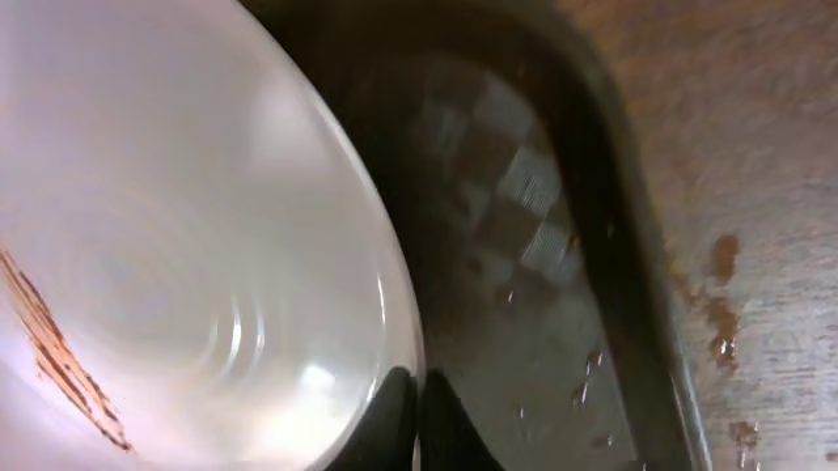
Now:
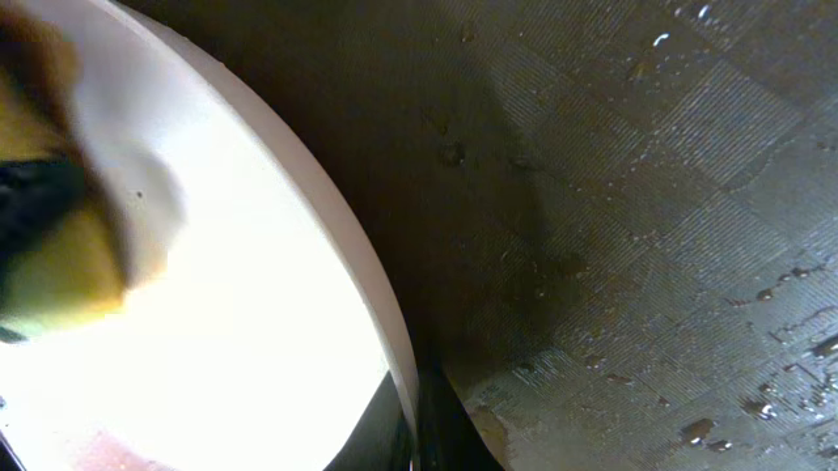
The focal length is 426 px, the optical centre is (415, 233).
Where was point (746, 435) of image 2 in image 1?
out of view
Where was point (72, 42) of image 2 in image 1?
out of view
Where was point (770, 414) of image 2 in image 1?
out of view
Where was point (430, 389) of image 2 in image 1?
on the gripper
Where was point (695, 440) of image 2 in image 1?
out of view
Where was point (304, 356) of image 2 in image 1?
out of view
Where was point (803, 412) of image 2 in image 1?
out of view
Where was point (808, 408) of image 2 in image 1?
out of view
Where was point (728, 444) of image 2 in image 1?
out of view
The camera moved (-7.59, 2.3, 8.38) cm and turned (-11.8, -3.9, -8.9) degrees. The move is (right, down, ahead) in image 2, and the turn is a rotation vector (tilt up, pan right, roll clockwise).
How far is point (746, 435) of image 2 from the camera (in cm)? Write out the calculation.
Same point in image 1: out of view, so can't triangulate
Depth ≈ 7.5 cm
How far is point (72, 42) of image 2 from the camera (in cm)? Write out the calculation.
Same point in image 1: out of view, so can't triangulate
Depth ≈ 9.6 cm
